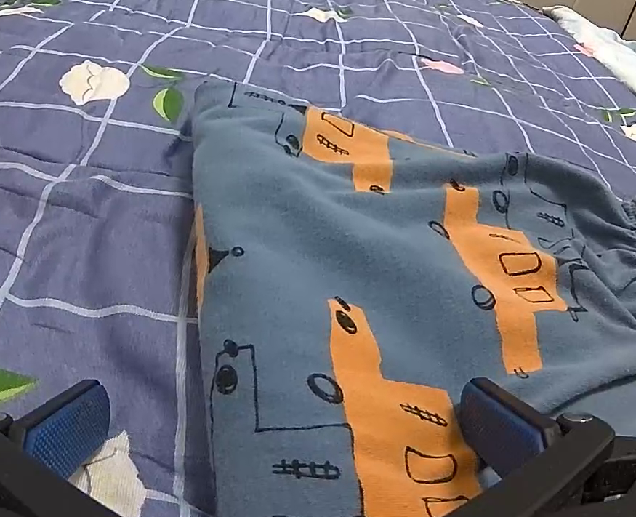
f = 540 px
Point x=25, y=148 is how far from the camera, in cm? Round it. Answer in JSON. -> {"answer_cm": 22}
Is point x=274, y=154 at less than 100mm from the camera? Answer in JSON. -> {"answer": false}
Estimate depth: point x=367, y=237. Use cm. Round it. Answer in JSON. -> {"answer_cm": 18}
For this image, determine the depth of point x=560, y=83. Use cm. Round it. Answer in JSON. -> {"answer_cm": 53}
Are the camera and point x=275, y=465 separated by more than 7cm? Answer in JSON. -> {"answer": true}
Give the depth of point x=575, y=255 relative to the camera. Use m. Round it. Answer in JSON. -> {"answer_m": 0.21}
